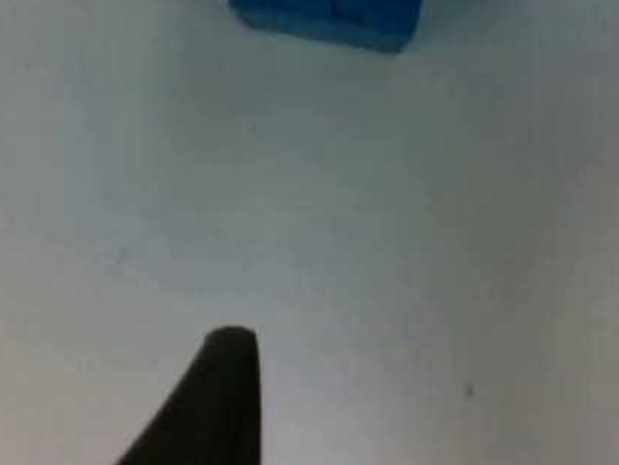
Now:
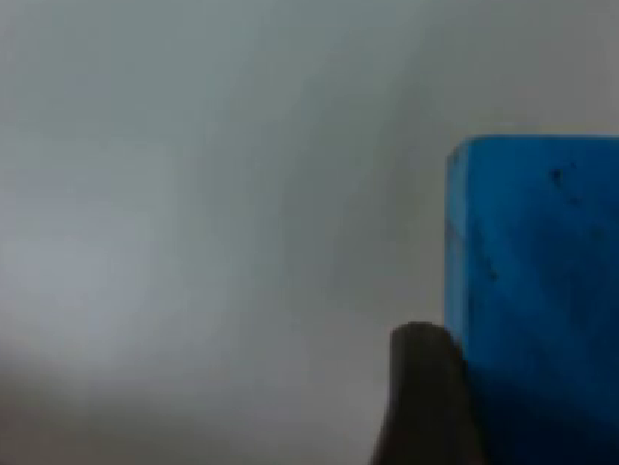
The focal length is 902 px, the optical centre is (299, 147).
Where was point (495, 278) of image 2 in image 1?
moved
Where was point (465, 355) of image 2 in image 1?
on the gripper
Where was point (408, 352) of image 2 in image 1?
on the gripper
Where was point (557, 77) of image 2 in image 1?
out of view
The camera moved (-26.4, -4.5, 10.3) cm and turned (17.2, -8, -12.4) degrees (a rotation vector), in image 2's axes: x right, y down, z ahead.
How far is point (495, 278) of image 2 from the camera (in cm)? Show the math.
Same point in image 1: it moved, so can't triangulate
Depth ≈ 10.8 cm
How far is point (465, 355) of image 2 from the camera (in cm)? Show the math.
Same point in image 1: it moves with the camera, so can't triangulate
Depth ≈ 10.6 cm
